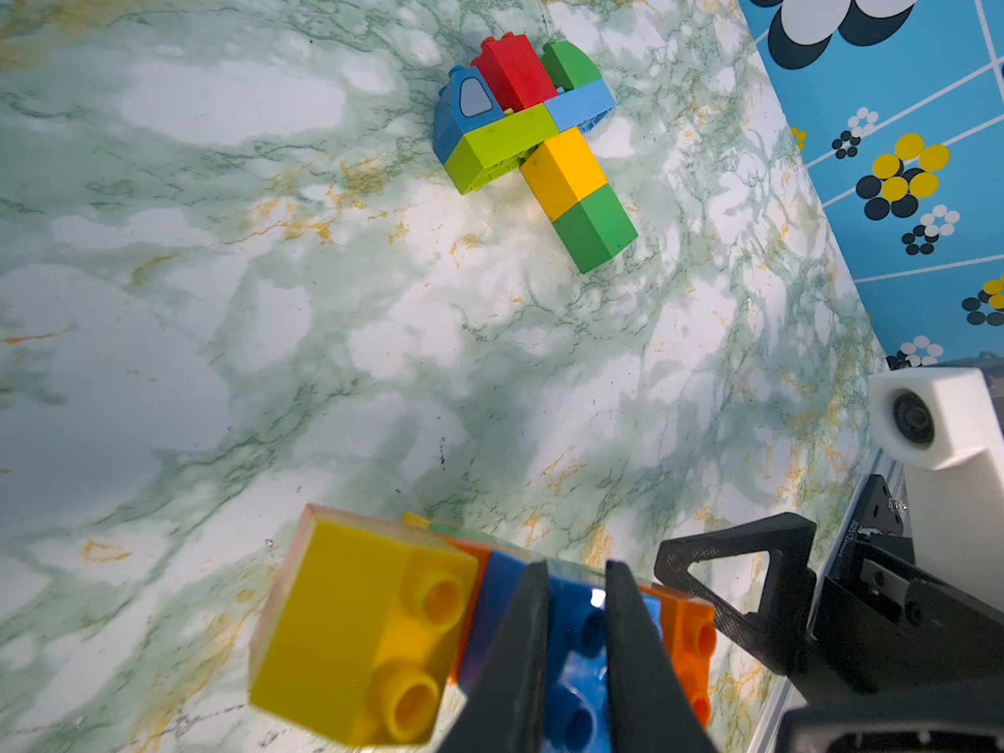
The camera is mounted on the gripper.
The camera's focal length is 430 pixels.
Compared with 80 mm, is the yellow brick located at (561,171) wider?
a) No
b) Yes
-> a) No
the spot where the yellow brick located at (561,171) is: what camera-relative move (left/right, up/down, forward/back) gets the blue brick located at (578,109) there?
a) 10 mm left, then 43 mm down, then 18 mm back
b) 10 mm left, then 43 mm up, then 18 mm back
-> a) 10 mm left, then 43 mm down, then 18 mm back
